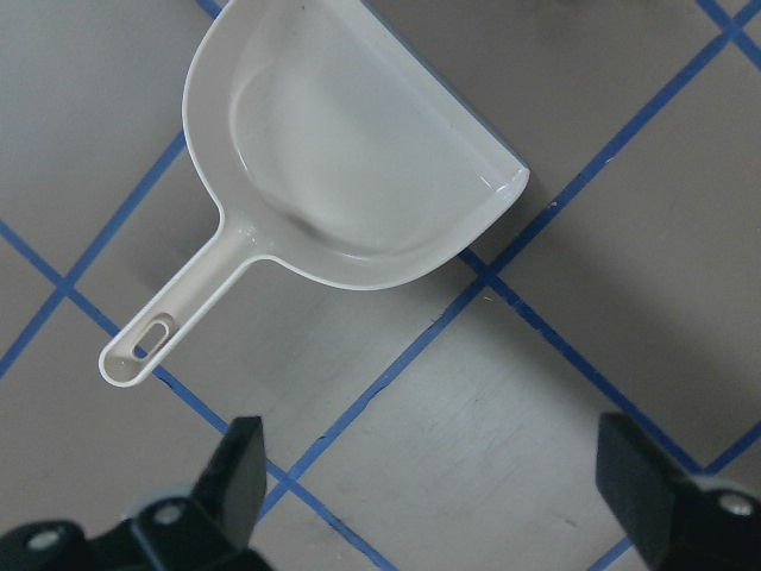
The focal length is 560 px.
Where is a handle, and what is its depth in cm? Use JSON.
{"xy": [133, 353], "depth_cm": 35.8}
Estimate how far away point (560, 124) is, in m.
0.40
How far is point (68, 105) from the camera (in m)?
0.42
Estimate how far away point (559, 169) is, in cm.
40.6
